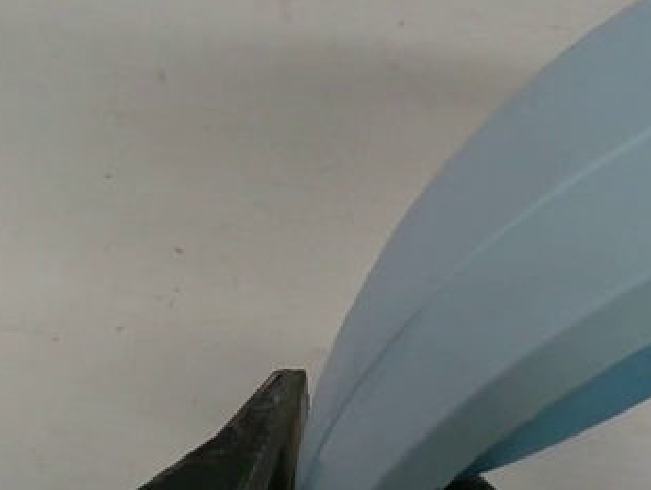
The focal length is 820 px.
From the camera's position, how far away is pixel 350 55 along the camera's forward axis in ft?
1.265

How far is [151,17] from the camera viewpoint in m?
0.393

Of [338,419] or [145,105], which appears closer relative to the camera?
[338,419]

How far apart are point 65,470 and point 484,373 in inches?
12.87

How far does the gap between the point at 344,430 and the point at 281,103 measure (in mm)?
316

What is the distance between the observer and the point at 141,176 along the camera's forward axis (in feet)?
1.244

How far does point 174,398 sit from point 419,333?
0.302m

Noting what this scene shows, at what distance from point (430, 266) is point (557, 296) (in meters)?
0.015

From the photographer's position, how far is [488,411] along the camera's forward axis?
0.067m

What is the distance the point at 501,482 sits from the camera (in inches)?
13.67

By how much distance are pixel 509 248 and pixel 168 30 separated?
34.7 cm

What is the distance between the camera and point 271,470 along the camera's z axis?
0.320 feet

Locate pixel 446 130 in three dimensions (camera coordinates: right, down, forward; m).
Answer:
(0.056, -0.052, 0.377)

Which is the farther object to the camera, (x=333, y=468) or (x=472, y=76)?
(x=472, y=76)

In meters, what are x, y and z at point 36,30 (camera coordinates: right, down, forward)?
(-0.133, -0.099, 0.394)

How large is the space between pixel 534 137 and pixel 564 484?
30.2cm

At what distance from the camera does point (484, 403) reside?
67 millimetres

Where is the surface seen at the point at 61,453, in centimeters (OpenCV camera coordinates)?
(-11.4, 9.1, 35.8)

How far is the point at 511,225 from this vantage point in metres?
0.072

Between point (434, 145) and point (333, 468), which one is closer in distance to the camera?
point (333, 468)

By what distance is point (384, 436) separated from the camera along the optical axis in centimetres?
7.3
